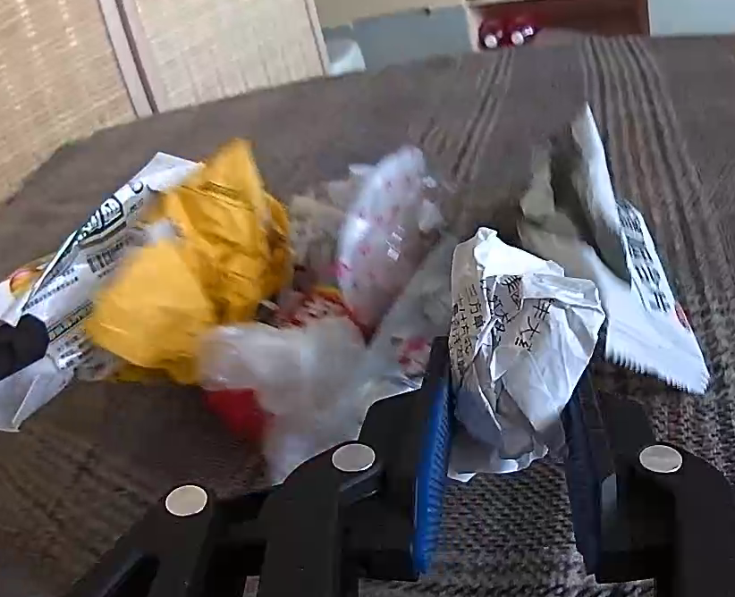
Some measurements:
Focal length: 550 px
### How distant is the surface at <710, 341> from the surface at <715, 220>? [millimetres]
79 mm

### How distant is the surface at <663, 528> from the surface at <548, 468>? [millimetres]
92 mm

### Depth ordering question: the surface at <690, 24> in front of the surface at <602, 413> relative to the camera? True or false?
False

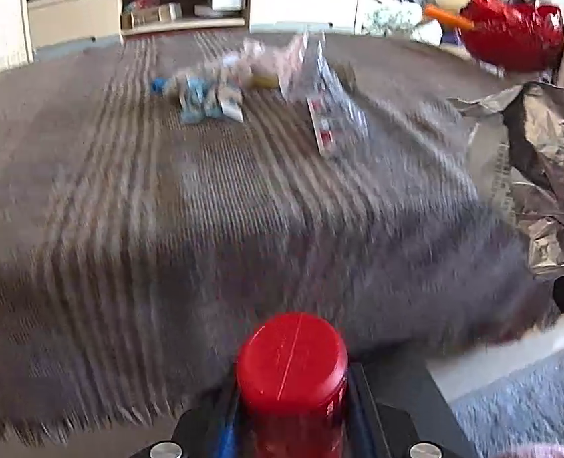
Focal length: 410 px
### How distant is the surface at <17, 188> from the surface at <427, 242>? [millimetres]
251 mm

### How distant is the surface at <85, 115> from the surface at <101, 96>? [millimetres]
50 mm

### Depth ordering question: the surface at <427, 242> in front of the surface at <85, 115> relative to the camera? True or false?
True

